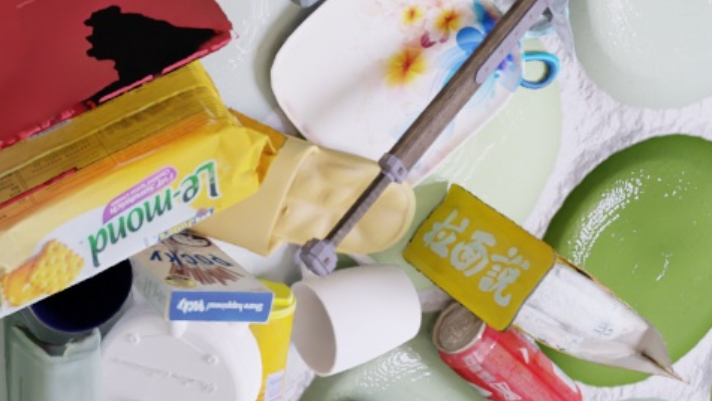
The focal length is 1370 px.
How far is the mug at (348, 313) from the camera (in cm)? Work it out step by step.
Opposite edges: (293, 320), (421, 319)
Real size ~ 10.7 cm
Apparent size = sqrt((421 - 293)**2 + (320 - 319)**2) = 128 px
Depth = focal length * real size / apparent size = 1370 * 10.7 / 128 = 114.5 cm
